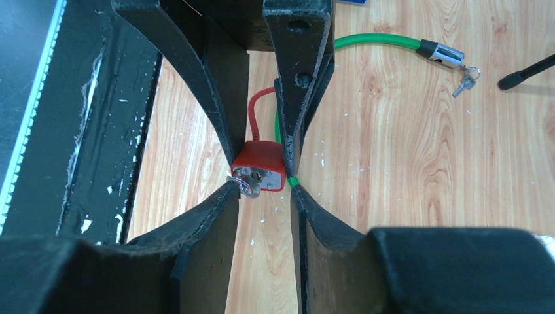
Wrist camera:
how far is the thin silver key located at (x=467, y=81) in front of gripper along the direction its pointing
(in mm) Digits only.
246

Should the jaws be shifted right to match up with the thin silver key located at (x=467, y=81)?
yep

